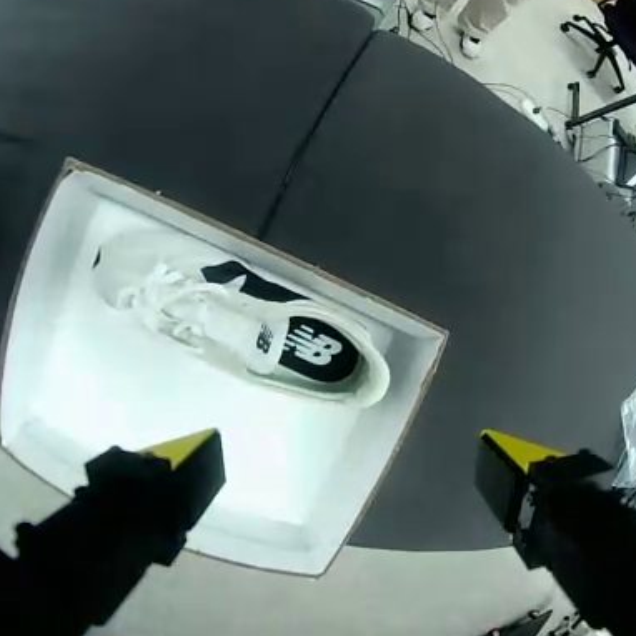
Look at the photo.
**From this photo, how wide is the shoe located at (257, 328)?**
0.082 metres

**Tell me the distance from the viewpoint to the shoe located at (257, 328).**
0.276 metres

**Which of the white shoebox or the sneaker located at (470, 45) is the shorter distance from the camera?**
the white shoebox

